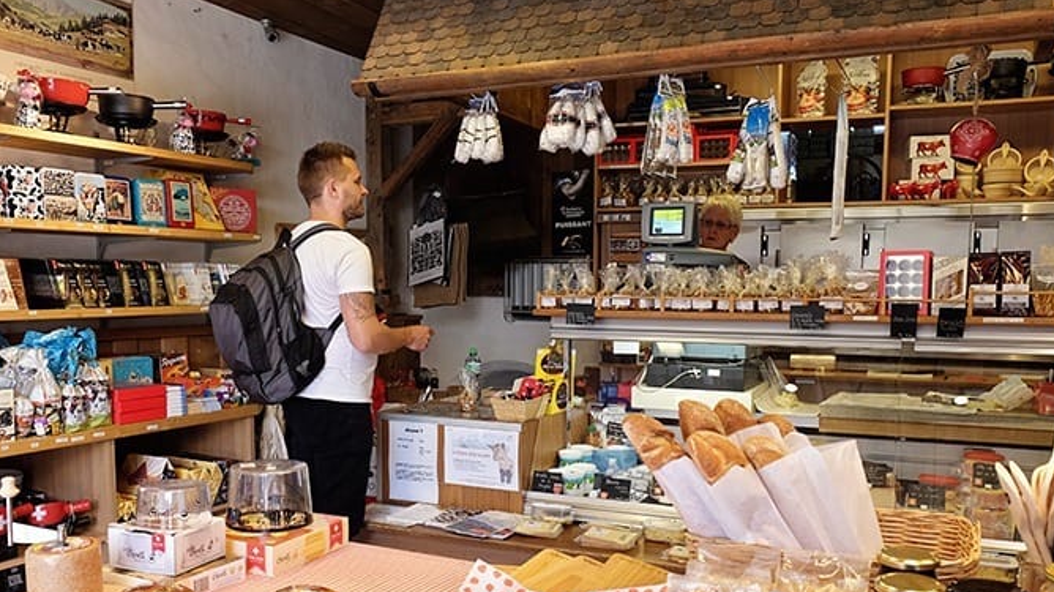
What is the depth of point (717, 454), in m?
1.416
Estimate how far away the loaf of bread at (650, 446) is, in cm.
145.7
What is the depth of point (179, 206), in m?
4.223
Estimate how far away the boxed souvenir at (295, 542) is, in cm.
196.9
